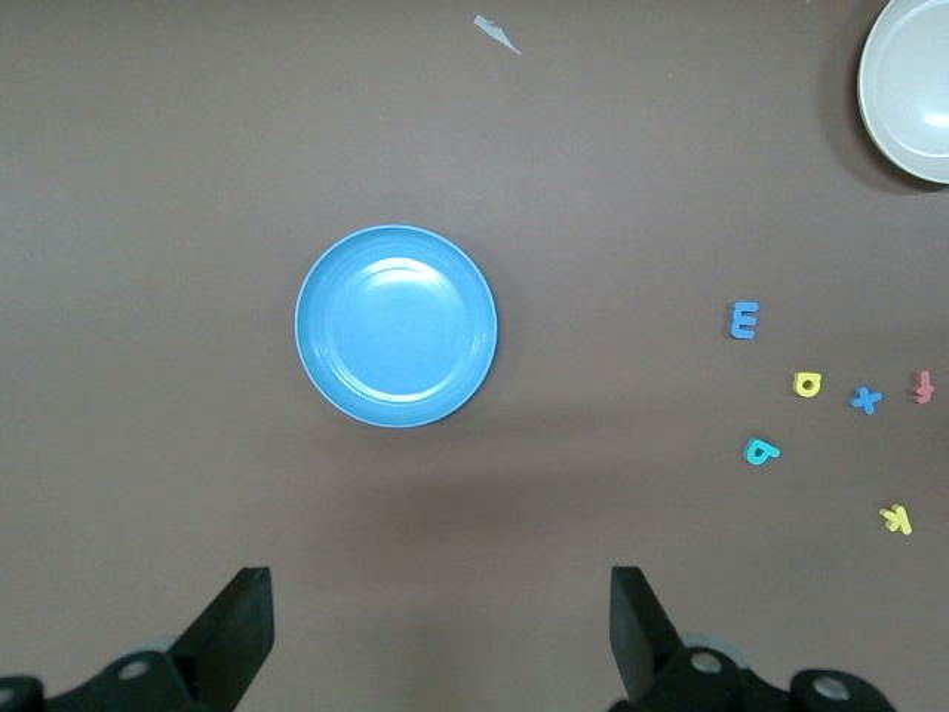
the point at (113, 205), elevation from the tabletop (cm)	0.0
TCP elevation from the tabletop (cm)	42.7
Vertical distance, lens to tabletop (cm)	58.1
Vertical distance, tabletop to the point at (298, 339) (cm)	2.4
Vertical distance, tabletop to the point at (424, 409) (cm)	1.6
